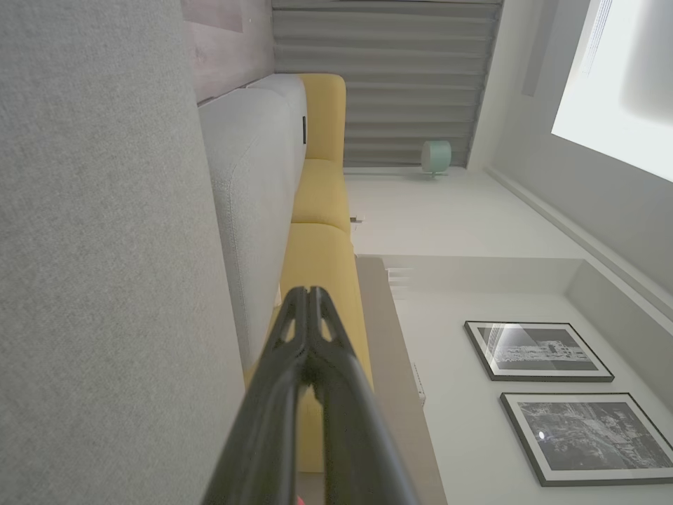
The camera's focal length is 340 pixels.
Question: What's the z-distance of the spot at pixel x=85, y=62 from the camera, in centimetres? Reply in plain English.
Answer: In this image, the depth of the spot at pixel x=85, y=62 is roughly 17 cm.

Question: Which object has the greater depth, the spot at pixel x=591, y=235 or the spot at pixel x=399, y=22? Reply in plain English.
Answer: As for the spot at pixel x=591, y=235 and the spot at pixel x=399, y=22, the farther away is the spot at pixel x=399, y=22.

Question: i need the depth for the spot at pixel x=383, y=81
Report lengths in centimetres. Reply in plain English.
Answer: The spot at pixel x=383, y=81 is at a depth of 352 cm.

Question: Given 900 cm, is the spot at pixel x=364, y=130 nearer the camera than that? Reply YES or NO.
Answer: YES

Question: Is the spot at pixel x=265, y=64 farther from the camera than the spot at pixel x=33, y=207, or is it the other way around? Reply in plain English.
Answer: Between the spot at pixel x=265, y=64 and the spot at pixel x=33, y=207, the one lying at greater depth is the spot at pixel x=265, y=64.

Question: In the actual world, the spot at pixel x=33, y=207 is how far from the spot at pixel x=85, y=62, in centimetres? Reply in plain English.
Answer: Between the spot at pixel x=33, y=207 and the spot at pixel x=85, y=62, the distance is 9 cm.

